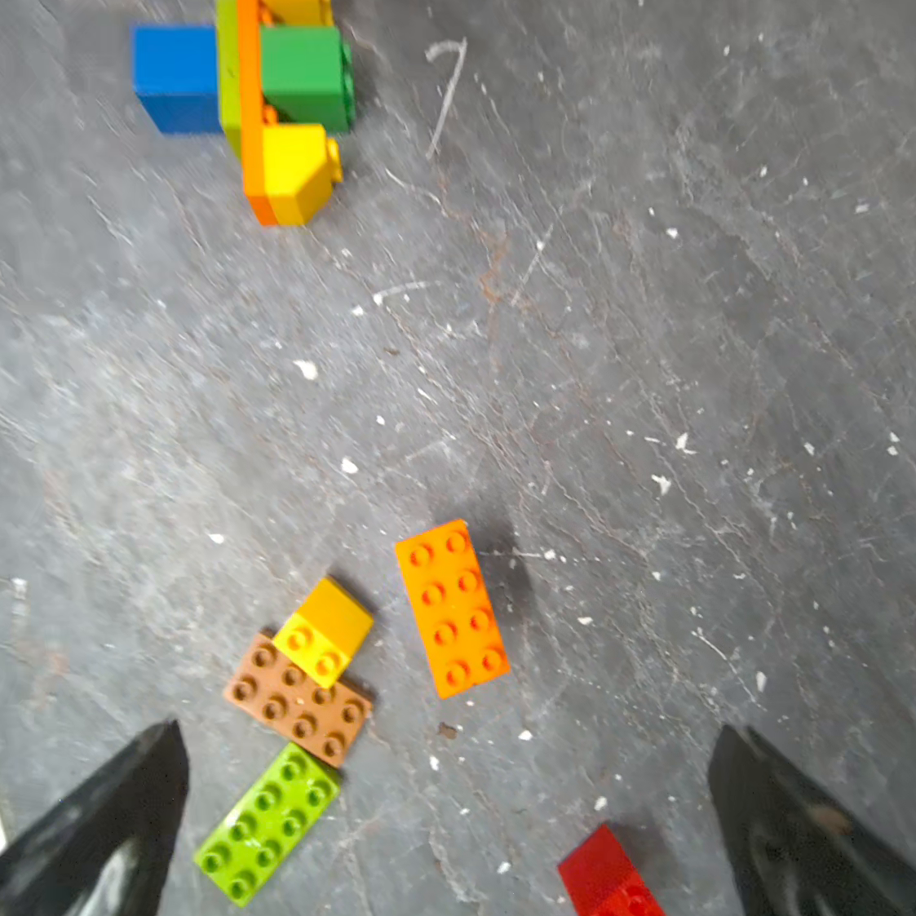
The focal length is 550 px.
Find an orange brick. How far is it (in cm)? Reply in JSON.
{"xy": [451, 608], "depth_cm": 23.6}
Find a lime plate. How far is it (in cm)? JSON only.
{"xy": [269, 820], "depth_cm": 25.5}
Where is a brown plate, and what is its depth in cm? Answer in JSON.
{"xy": [298, 702], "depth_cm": 25.9}
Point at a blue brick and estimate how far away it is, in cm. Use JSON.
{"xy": [170, 75], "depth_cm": 25.6}
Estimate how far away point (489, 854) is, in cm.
27.5
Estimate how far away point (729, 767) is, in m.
0.09
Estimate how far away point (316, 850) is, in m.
0.27
